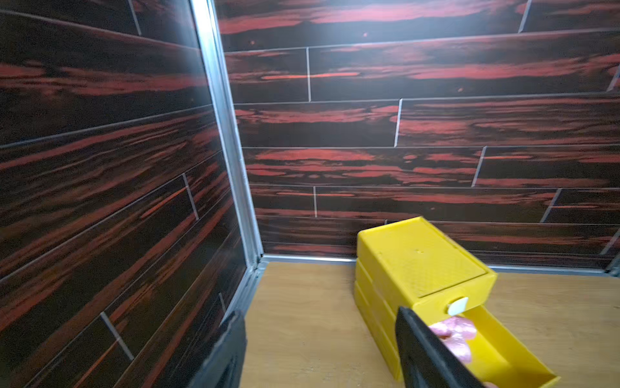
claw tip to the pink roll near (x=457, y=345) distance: 17.3 in
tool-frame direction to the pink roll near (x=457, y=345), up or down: down
